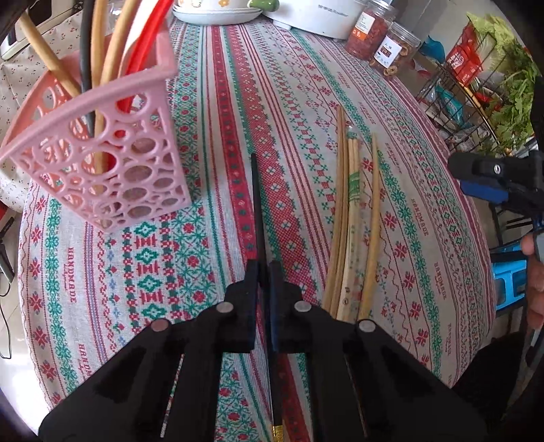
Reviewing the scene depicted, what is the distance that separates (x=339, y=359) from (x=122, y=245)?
0.442ft

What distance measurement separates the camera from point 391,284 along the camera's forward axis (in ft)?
0.448

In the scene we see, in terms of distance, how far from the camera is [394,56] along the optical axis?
0.232 m

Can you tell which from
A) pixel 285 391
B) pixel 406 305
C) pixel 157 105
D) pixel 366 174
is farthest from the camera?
pixel 366 174

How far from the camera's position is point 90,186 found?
7.0 cm

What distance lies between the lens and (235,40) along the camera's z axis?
228 mm

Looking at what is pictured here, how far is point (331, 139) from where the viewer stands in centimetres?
18.1

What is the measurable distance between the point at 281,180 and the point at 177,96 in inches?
5.21

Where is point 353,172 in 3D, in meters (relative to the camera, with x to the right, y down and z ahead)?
(0.077, -0.035, 0.165)

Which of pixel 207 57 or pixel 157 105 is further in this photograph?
pixel 207 57

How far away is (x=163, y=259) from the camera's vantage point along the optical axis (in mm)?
117

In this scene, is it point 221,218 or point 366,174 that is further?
point 366,174

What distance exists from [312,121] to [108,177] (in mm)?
177

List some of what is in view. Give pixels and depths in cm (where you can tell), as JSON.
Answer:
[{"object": "black chopstick", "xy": [257, 201], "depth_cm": 14.0}, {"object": "patterned tablecloth", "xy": [211, 101], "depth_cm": 17.1}, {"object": "pink perforated utensil basket", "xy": [112, 163]}]

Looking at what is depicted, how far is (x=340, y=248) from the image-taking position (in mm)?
137

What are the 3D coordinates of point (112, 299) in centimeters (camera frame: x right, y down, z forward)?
(-9.6, 5.4, 10.0)

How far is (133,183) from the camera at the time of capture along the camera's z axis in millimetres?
84

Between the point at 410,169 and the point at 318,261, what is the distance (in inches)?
6.50
